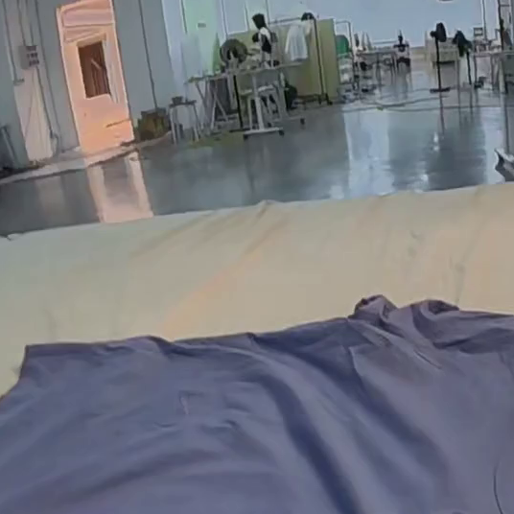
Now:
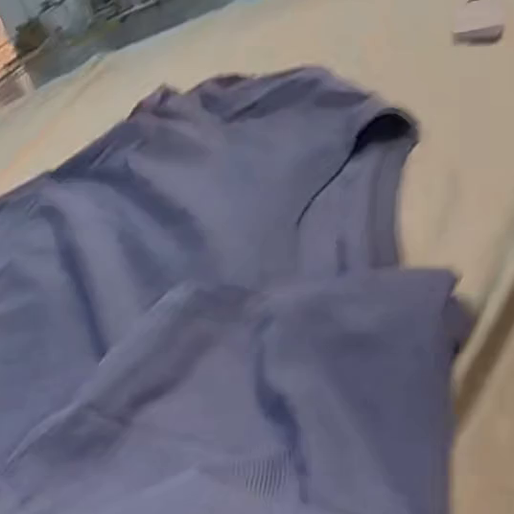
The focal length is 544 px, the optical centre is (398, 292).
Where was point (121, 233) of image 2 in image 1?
[355, 432]
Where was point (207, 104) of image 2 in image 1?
[420, 325]
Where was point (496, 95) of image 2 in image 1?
out of view
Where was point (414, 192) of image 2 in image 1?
out of view
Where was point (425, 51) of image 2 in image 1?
out of view
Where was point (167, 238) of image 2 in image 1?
[405, 453]
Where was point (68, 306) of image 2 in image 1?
[313, 488]
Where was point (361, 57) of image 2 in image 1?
out of view
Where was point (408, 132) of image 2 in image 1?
out of view
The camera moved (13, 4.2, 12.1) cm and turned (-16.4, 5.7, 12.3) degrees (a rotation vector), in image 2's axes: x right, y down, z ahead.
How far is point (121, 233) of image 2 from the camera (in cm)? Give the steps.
Match in image 1: (355, 432)
Lens distortion: too large to triangulate
Depth: about 35.8 cm
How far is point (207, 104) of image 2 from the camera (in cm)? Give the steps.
Match in image 1: (420, 325)
Lens distortion: too large to triangulate
Depth: about 46.9 cm
